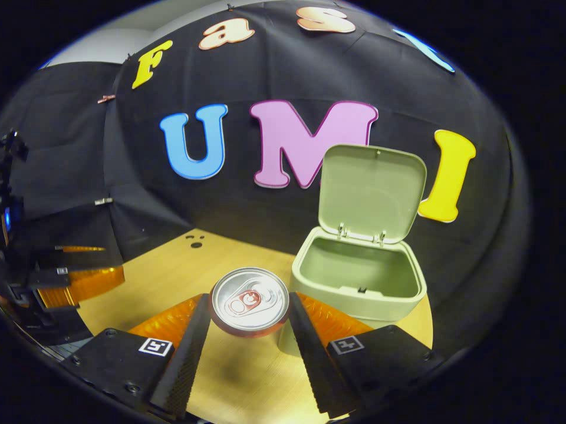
what is distance of pixel (141,337) to the camera
A rough figure will do. Answer in a sentence.
=> It's roughly 5 cm from the lens.
Estimate the camera's range to pixel (319,95). A rough figure will do. Tell me briefly.
=> Depth: 40 cm.
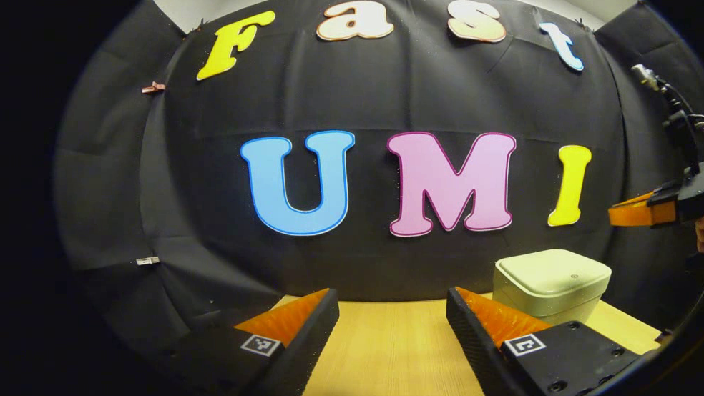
what is distance of pixel (491,121) to the camera
A rough figure will do. Answer in a sentence.
=> It's roughly 50 cm from the lens.
Estimate the camera's range to pixel (353,73). A rough figure will do. Tell me briefly.
=> Depth: 53 cm.
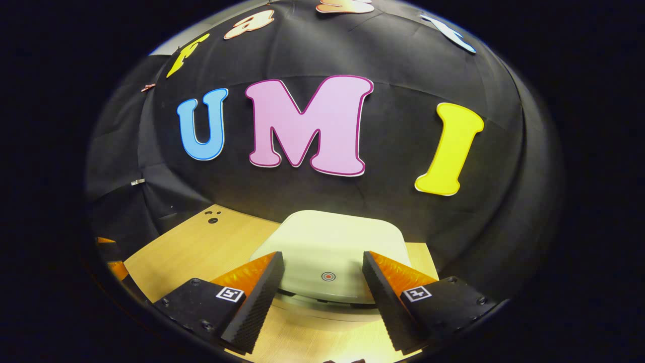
what is distance of pixel (346,135) to the camera
A rough figure will do. Answer in a sentence.
=> It's roughly 36 cm from the lens.
Estimate the camera's range to pixel (185,193). A rough figure will do. Tell me briefly.
=> Depth: 66 cm.
